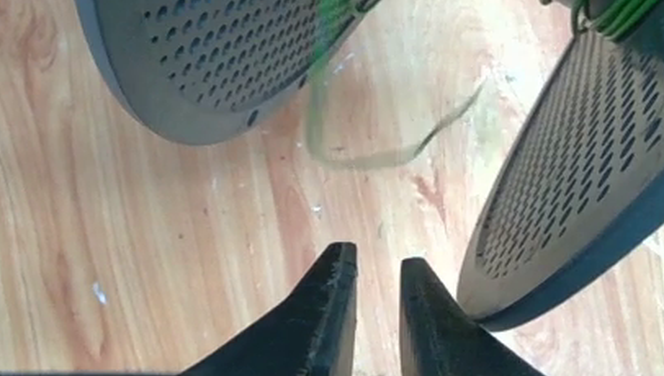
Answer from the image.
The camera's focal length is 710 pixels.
Operator: Find the distance between pixel <228, 242> and the camera.
Robot: about 31.1cm
Operator: i need the depth for pixel <121, 299>
Robot: about 30.6cm
Operator: Tell me if pixel <23, 56> is beyond 20cm from the camera. Answer yes or no.
Robot: yes
Operator: What is the depth value of pixel <195, 170>?
Robot: about 31.3cm
Operator: What distance is pixel <71, 285> from the camera at?
Robot: about 30.5cm
Operator: depth from camera for pixel <246, 319>
Robot: about 31.0cm
